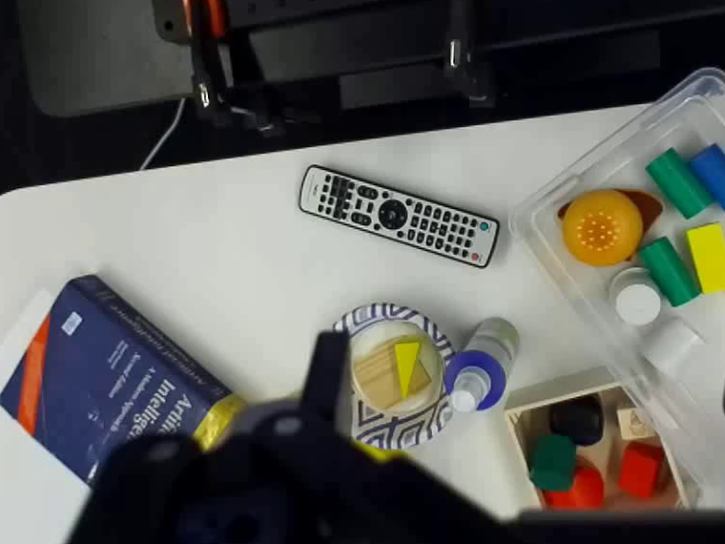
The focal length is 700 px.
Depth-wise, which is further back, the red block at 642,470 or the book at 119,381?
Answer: The book is farther.
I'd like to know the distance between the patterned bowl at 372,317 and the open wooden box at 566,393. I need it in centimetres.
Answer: 20.1 cm
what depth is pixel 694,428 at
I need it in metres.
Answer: It's about 0.650 m away.
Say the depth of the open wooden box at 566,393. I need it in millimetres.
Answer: Maybe 637 mm.
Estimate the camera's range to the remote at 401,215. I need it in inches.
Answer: The remote at 401,215 sits about 27.3 in away.
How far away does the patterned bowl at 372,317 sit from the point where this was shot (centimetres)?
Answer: Roughly 70.1 cm from the viewpoint.
